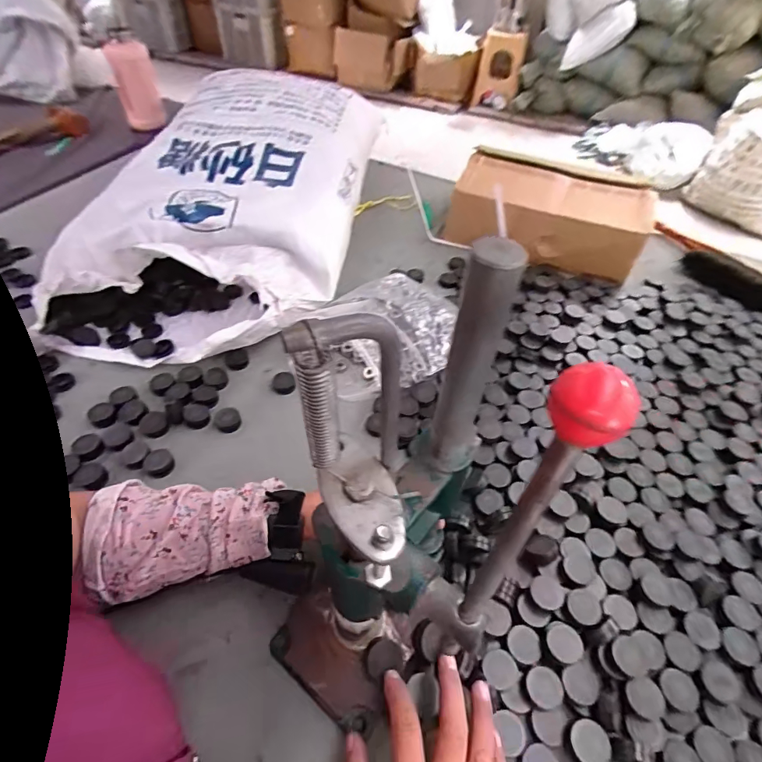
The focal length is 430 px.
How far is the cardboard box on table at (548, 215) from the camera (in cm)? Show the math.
Edge pixels: (453, 189), (650, 236)
Actual size ≈ 39.6 cm
Size in the image = √((650 - 453)² + (236 - 189)²) = 203 px
Depth = focal length · actual size / size in the image = 430 · 39.6 / 203 = 83.9 cm
